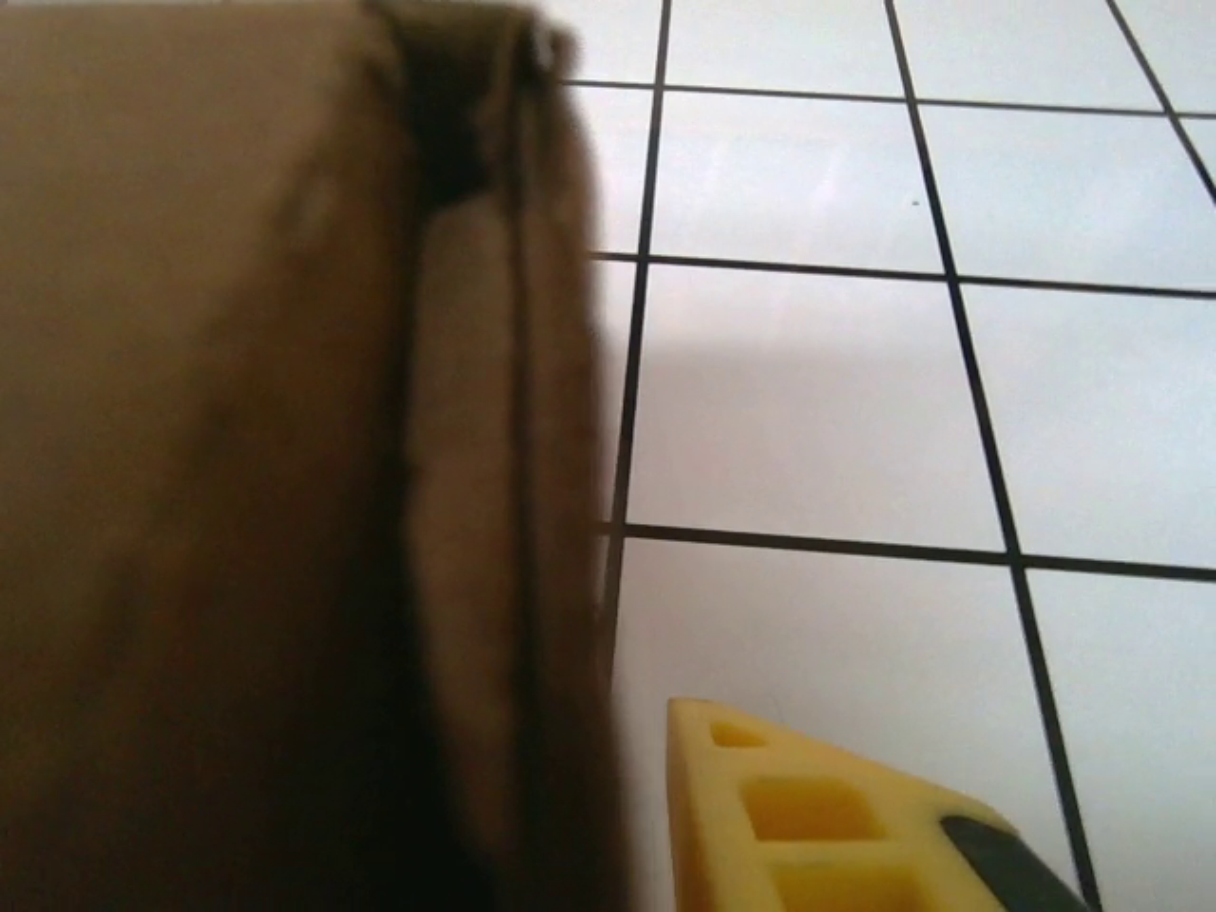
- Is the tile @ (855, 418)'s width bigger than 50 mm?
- yes
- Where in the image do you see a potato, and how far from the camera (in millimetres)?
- This photo doesn't show any potato.
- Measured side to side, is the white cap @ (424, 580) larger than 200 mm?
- This image doesn't seem to have a white cap in it.
